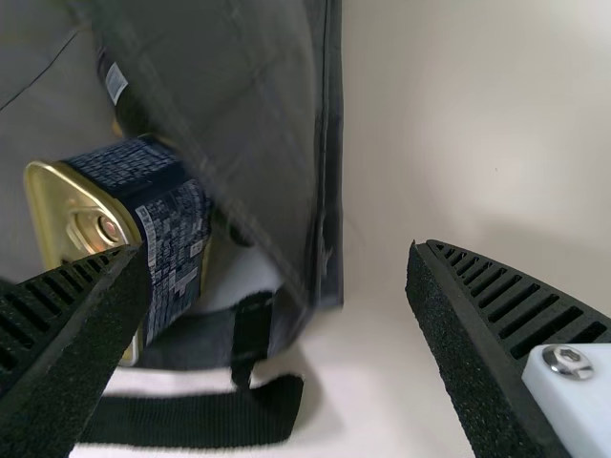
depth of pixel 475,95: 0.202 metres
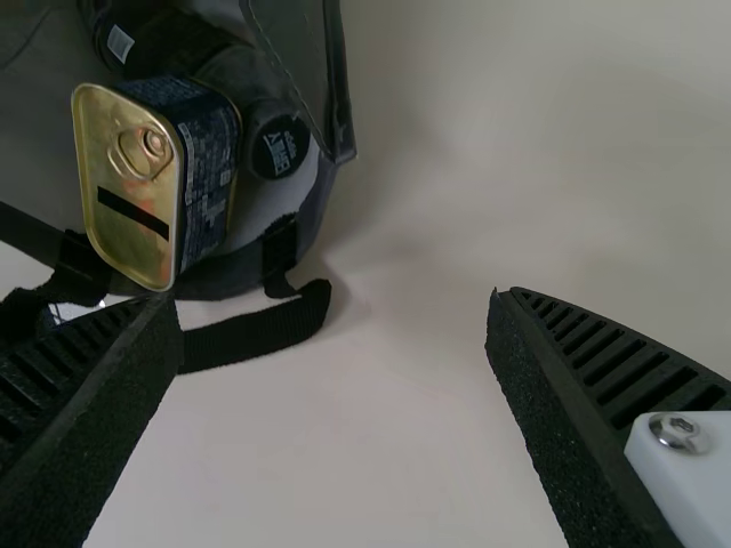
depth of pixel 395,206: 0.242 metres
